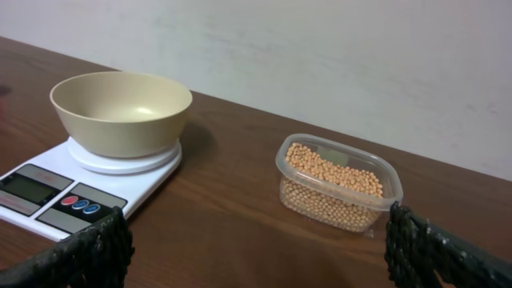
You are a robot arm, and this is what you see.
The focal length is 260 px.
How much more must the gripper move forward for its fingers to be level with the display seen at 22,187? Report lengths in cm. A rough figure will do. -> 16 cm.
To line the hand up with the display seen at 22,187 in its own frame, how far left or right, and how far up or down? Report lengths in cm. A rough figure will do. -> 26 cm to the left and 9 cm down.
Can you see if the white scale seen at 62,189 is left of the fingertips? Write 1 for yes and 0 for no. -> 1
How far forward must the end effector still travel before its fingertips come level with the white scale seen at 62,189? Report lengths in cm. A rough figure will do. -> 17 cm.
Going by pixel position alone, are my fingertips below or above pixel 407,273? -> Above.
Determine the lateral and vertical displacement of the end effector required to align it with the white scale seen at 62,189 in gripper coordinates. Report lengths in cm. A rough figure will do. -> 22 cm to the left and 10 cm down.
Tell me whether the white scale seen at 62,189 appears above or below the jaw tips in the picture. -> Above.
